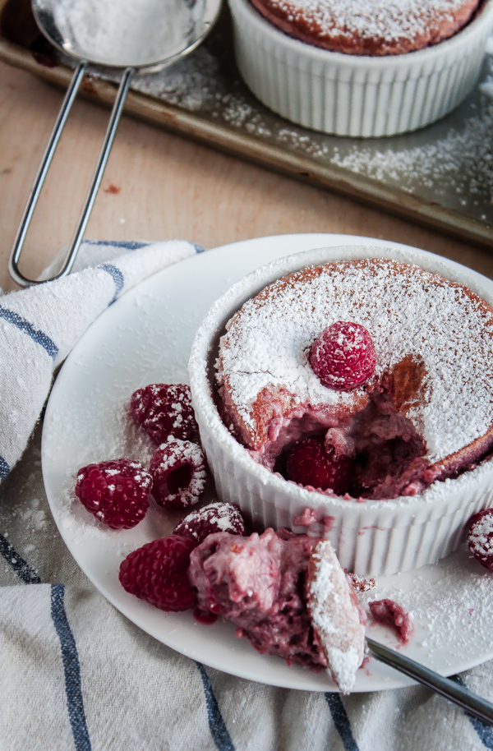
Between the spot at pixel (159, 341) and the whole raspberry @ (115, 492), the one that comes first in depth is the whole raspberry @ (115, 492).
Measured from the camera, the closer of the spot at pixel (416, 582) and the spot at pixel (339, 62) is the spot at pixel (416, 582).
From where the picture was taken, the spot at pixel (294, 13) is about 465 mm away.
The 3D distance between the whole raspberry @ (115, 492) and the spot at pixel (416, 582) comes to 90 mm.
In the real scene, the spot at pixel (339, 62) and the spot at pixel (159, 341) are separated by 137 mm, point to point.
